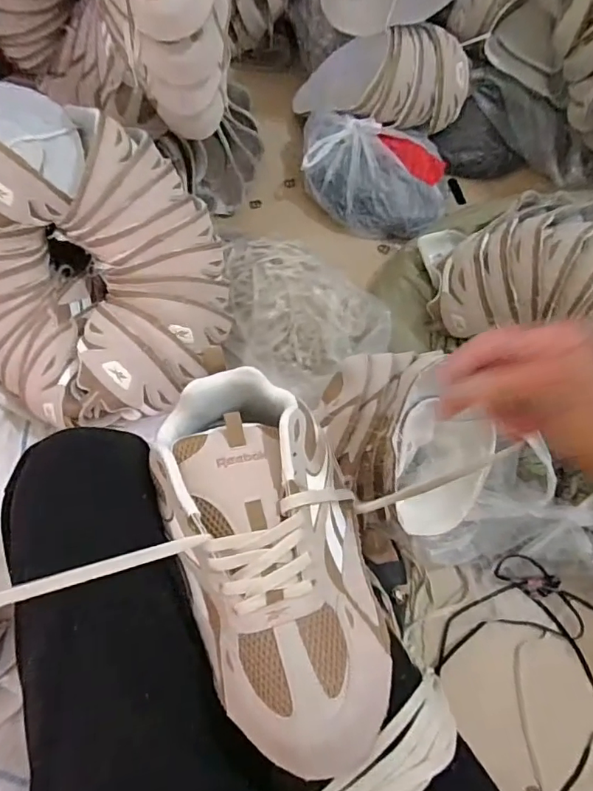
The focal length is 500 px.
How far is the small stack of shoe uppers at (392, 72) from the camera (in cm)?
90.6
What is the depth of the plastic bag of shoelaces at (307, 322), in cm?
78.9
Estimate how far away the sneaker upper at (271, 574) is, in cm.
33.1
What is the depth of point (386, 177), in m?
0.853
